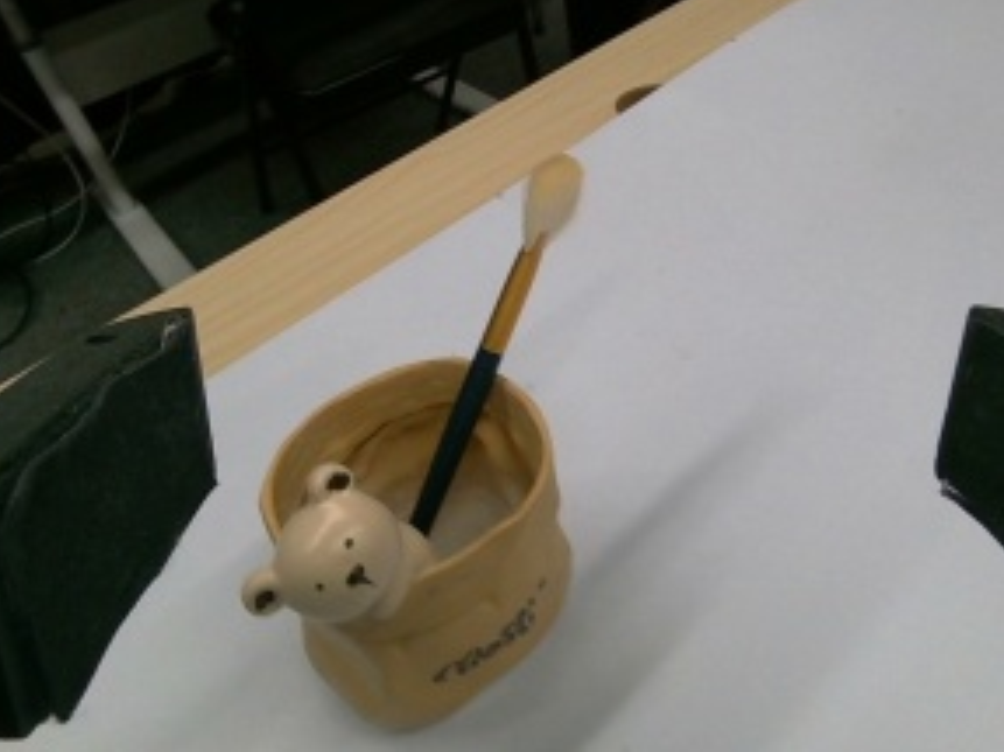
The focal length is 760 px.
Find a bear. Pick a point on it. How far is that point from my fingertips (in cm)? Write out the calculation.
Where the fingertips would meet: at (590, 376), depth ≈ 11.2 cm
Bear: at (355, 554), depth ≈ 15.5 cm
Ahead = object depth − fingertip depth = 15.5 − 11.2 = 4.3 cm
Right of the fingertips ≈ -4.4 cm
Down from the fingertips ≈ 3.9 cm
Straight-line distance = √(ahead² + right² + down²) = √(4.3² + (-4.4)² + 3.9²) = 7.3 cm
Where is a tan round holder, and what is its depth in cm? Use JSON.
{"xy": [411, 662], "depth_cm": 19.0}
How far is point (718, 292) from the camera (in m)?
0.336
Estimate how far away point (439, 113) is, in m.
1.739
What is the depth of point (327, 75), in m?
1.041
